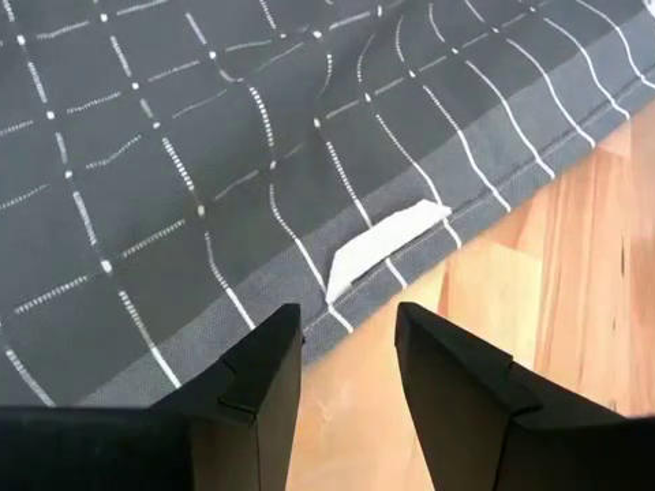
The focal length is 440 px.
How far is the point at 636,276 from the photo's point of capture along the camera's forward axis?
23.0 cm

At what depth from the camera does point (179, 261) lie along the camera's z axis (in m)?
0.17

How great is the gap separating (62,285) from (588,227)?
0.24 meters

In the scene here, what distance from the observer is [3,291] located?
0.15m

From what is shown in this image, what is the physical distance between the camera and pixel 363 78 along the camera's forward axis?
8.69 inches

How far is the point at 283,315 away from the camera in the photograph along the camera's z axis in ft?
0.31

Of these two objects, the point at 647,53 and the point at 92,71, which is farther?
the point at 647,53

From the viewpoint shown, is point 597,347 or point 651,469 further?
point 597,347

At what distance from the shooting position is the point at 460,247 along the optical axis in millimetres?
206

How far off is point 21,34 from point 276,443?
206 mm

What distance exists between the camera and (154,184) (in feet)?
0.57

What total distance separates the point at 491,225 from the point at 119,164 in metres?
0.17

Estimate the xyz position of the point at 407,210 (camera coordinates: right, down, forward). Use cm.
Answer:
(3.5, -1.5, 20.1)

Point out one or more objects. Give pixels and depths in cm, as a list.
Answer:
- white label (381, 246): 19.1 cm

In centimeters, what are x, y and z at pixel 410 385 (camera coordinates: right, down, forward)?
(1.7, 2.9, 9.3)

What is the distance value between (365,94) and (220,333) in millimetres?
133

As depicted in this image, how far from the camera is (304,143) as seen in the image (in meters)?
0.20

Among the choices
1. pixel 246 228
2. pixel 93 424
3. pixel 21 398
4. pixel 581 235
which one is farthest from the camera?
pixel 581 235
